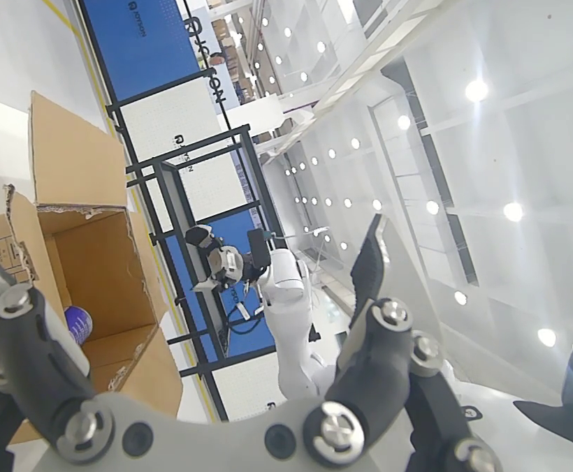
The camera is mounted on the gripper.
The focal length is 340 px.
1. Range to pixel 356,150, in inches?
250.1 in
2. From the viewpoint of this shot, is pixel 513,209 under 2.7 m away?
no
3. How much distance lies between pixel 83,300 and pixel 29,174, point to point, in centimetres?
26.0 cm
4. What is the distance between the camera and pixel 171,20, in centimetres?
299.4 cm
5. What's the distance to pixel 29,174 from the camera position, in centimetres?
53.1 cm
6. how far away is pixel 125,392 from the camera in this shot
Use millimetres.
379 mm
